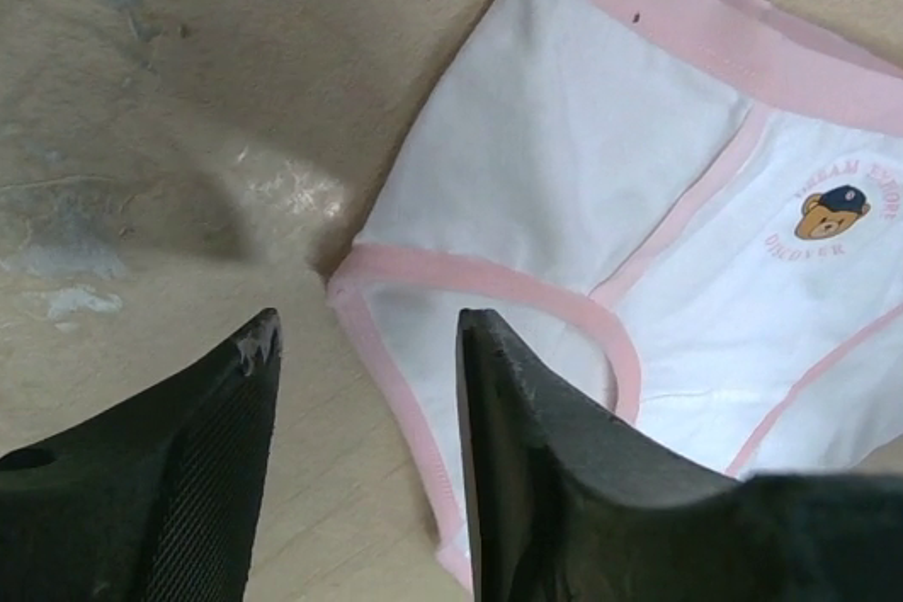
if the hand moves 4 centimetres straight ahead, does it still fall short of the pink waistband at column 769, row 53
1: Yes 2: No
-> 1: Yes
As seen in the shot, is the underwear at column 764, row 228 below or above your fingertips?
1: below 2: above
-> 2: above
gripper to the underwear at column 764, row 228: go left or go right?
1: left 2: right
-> 2: right
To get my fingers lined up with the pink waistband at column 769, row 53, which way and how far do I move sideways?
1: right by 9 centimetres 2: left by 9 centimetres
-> 1: right by 9 centimetres
